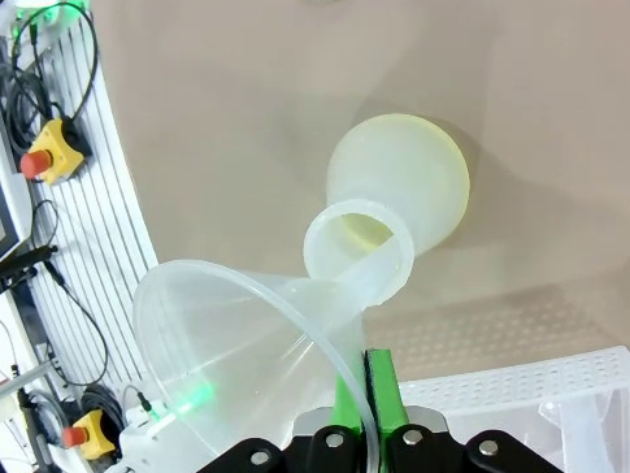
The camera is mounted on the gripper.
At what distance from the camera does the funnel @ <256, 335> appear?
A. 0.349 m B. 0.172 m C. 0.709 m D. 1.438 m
B

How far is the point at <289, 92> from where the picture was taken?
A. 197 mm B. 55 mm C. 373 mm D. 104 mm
C

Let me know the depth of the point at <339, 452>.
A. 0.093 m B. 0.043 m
A

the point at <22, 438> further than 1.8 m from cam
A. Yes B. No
B

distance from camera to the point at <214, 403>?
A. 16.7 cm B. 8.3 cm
A

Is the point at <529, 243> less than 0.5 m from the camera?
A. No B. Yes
B

